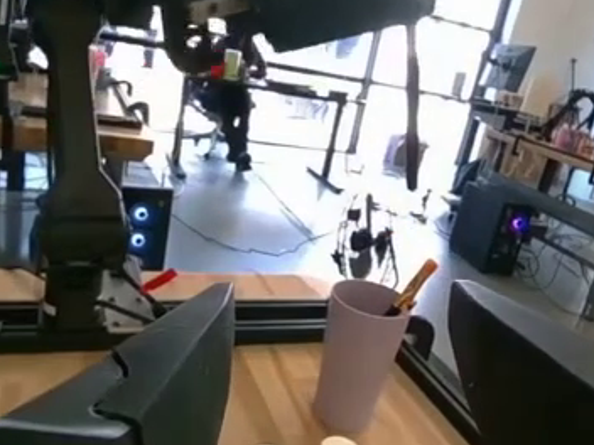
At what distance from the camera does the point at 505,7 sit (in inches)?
189.45

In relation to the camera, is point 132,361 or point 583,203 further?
point 583,203

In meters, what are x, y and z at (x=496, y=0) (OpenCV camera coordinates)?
(1.785, -1.978, 4.818)

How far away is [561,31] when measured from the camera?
4.511 m

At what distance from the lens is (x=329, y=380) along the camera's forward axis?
0.523m

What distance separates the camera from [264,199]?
406.0 centimetres

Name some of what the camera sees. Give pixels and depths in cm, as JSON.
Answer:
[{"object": "purple cup", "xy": [365, 354], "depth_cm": 49.8}]

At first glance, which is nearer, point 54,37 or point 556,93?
point 54,37

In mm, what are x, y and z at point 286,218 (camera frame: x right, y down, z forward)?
(-72, -31, 3773)

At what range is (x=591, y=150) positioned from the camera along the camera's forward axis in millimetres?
3407

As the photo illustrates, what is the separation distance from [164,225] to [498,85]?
115.02 inches

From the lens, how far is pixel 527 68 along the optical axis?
12.986 feet

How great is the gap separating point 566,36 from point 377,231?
2.986 meters

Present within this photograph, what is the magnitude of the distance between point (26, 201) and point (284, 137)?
2.538 m

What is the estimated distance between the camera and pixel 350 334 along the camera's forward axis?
1.628 feet

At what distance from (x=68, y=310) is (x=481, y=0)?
16.675ft

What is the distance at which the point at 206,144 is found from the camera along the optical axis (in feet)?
15.857

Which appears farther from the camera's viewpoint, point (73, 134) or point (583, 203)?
point (583, 203)
